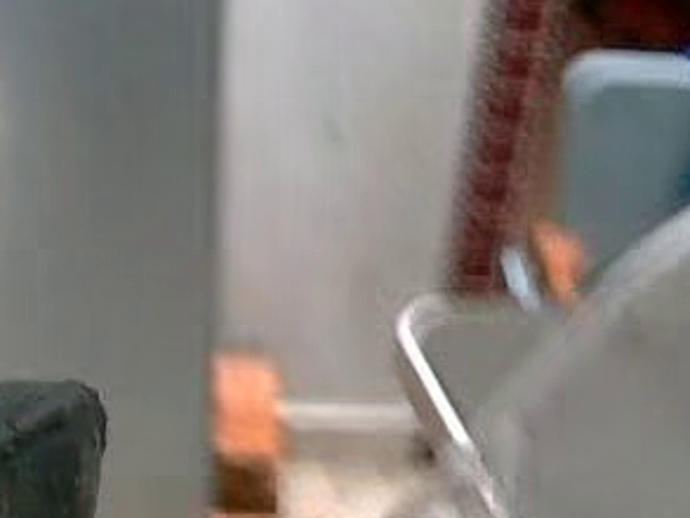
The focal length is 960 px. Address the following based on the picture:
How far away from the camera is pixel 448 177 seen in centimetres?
111.7

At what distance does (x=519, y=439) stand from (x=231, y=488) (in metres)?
0.506

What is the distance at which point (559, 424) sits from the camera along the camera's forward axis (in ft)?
1.836

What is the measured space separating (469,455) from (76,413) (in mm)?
586

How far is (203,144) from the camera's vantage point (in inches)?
24.79

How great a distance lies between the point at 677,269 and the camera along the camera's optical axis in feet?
1.427

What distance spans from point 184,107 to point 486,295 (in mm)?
629

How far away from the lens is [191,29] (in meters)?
0.594

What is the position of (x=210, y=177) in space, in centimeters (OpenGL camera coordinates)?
(-9.0, 5.3, -64.1)

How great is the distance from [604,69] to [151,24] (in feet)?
1.516

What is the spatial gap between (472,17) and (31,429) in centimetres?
100.6

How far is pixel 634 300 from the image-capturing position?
455 millimetres

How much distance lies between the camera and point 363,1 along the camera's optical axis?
1013 millimetres

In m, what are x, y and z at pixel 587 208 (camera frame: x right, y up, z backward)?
(0.239, 0.049, -0.948)

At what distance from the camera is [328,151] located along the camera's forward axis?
1.081m

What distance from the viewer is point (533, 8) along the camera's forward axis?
1.019 meters

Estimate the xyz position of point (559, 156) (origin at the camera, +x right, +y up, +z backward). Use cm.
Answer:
(21.7, 10.3, -98.2)
